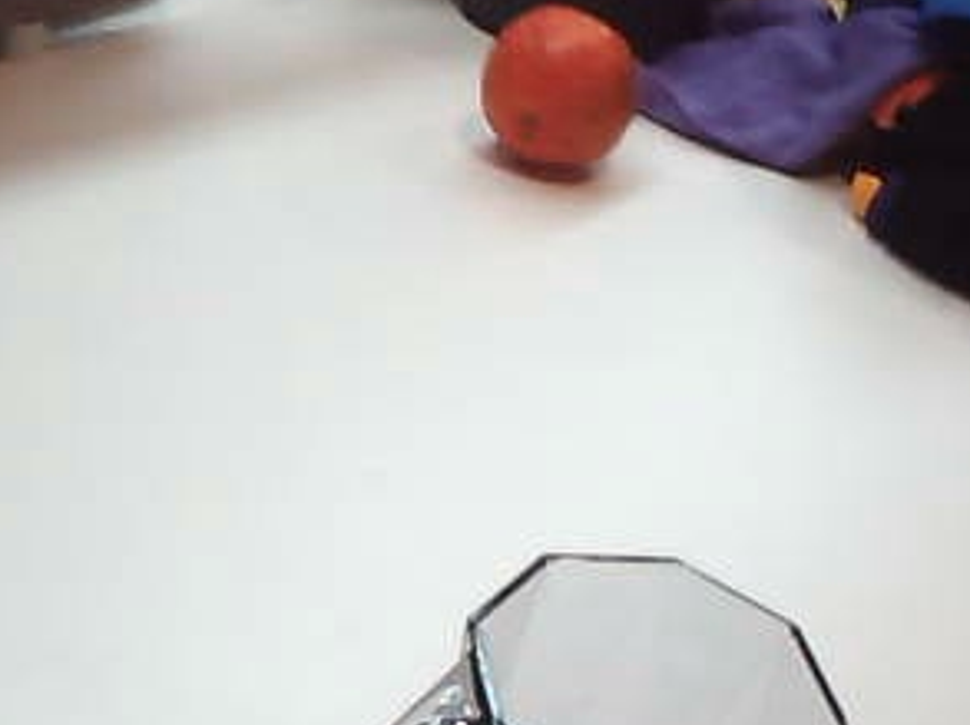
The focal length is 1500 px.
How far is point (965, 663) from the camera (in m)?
0.494
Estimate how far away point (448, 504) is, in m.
0.516
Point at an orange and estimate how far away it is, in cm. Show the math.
Pixel: (561, 87)
Opposite edges: (517, 170), (592, 19)
Apparent span = sqrt((592 - 517)^2 + (170 - 19)^2) = 169 px
Physical span: about 8.3 cm
Distance from the camera = focal length * physical span / apparent span = 1500 * 8.3 / 169 = 73.7 cm
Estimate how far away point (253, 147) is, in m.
0.718
